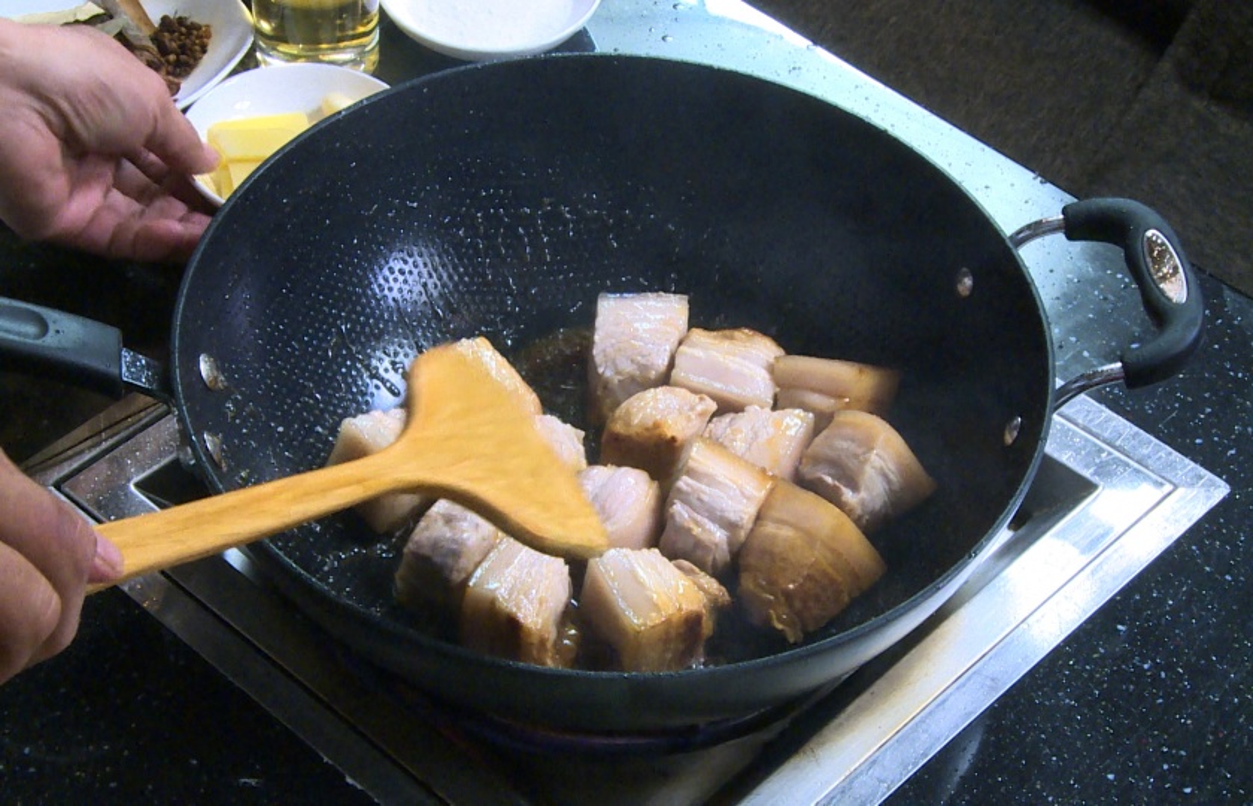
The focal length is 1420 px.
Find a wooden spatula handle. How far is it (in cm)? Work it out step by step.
Position in the image: (242, 517)
Opposite edges: (93, 588), (385, 475)
Apparent size = √((385 - 93)² + (588 - 475)²) = 313 px
True size ≈ 9.6 cm
Depth = focal length · true size / apparent size = 1420 · 9.6 / 313 = 43.6 cm
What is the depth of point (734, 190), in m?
0.66
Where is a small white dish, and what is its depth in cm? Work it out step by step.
Position in the image: (276, 97)
Opposite edges: (191, 124), (373, 76)
Apparent size = √((373 - 191)² + (124 - 76)²) = 188 px
True size ≈ 9.2 cm
Depth = focal length · true size / apparent size = 1420 · 9.2 / 188 = 69.5 cm
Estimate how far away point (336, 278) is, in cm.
61.6
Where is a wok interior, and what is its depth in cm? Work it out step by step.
Position in the image: (586, 229)
Opposite edges: (193, 264), (1034, 294)
Apparent size = √((1034 - 193)² + (294 - 264)²) = 842 px
True size ≈ 36.9 cm
Depth = focal length · true size / apparent size = 1420 · 36.9 / 842 = 62.2 cm
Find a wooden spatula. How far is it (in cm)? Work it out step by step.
Position in the image: (425, 461)
Opposite edges: (99, 529), (551, 448)
Apparent size = √((551 - 99)² + (529 - 448)²) = 459 px
True size ≈ 15.7 cm
Depth = focal length · true size / apparent size = 1420 · 15.7 / 459 = 48.6 cm
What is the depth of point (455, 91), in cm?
61.6
